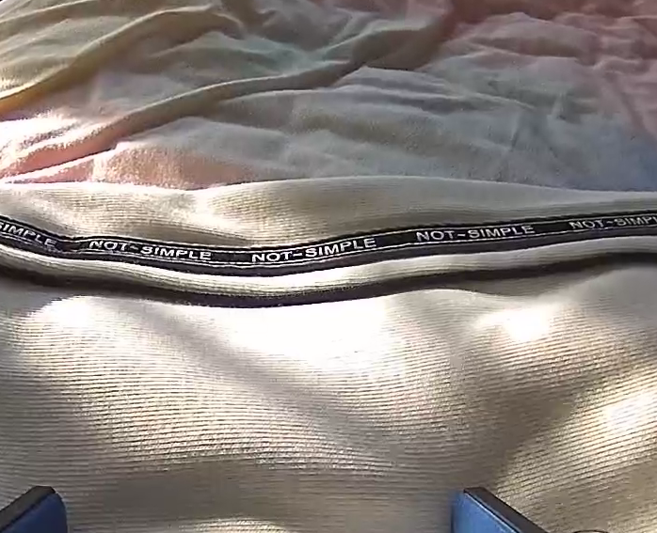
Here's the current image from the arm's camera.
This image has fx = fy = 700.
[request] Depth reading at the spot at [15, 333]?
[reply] approximately 18.6 centimeters
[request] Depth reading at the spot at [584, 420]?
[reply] approximately 16.2 centimeters
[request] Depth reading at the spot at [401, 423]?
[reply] approximately 16.0 centimeters
